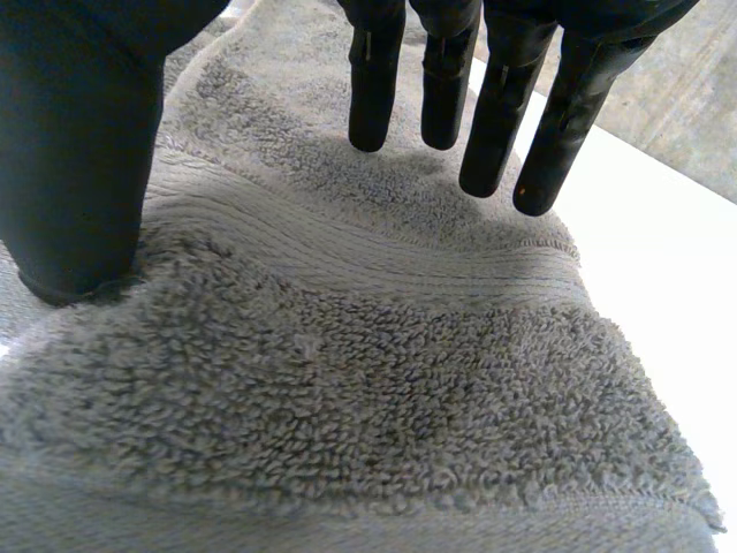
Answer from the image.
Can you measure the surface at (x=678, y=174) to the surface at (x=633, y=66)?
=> 14.6cm
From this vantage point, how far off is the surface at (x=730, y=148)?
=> 50.5cm
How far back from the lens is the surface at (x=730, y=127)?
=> 50.1cm
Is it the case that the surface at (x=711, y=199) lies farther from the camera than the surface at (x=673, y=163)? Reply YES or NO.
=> NO
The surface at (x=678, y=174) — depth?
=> 52.1cm
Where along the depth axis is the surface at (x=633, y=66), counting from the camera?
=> 55.0cm
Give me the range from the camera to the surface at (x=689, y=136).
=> 52.8cm
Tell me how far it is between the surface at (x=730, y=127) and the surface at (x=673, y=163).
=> 6.2cm
